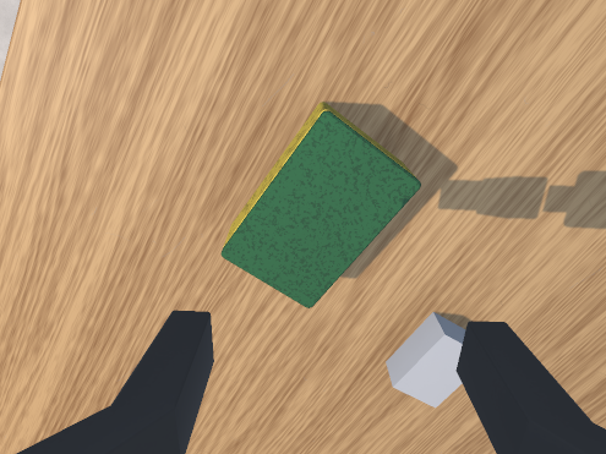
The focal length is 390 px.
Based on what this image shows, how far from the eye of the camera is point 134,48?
0.615 feet

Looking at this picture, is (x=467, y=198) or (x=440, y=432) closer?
(x=467, y=198)

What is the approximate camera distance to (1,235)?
0.228 m

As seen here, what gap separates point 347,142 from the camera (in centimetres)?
17.2

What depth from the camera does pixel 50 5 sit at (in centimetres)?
17.9

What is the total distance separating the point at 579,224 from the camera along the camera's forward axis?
0.231 metres

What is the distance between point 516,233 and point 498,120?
0.227 feet

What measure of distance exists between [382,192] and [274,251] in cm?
5.9

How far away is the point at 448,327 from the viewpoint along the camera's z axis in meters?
0.249

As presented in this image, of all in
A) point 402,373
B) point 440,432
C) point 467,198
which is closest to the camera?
point 467,198

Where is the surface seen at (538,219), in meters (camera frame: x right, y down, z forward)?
(0.136, -0.004, 0.229)

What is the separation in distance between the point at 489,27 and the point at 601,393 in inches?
10.68

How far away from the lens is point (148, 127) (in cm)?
20.3

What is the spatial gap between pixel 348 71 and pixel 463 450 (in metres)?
0.301

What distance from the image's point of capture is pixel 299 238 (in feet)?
0.628

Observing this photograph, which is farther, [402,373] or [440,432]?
[440,432]

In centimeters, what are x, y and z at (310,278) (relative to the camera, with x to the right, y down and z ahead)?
(0.4, 2.6, 20.1)
